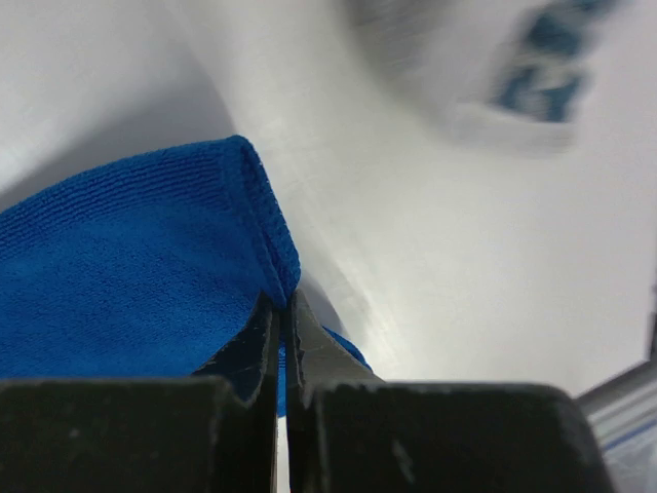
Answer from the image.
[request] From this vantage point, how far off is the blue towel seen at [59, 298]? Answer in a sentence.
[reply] The distance between the lens and the blue towel seen at [59, 298] is 144 mm.
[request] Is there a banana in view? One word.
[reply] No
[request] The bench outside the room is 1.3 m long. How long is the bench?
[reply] 1.3 m
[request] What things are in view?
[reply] A blue cloth, dark gripper fingers, a blurry white item with a blue pattern, and part of a blurry object at the right edge, on a pale surface.
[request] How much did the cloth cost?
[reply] Can't tell from the photo.
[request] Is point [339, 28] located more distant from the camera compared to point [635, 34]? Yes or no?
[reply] no
